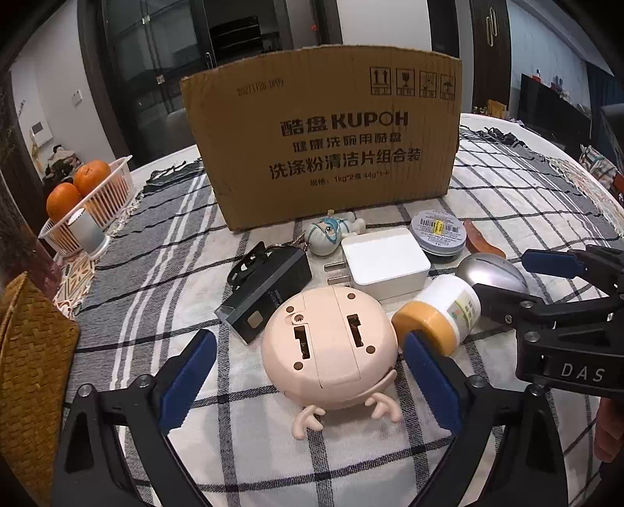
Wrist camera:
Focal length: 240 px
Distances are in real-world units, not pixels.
Euclidean distance the point at (109, 299) to the point at (222, 81): 9.4 inches
the point at (246, 271) camera range: 6.4 inches
the point at (222, 81) depth from viewpoint: 4.8 inches
greater camera distance (the point at (461, 366), the point at (489, 189)): the point at (489, 189)
range to the point at (470, 268): 5.3 inches
Distance (the point at (461, 366), the point at (372, 262)): 3.5 inches
farther from viewpoint the point at (109, 299) vs the point at (372, 262): the point at (109, 299)
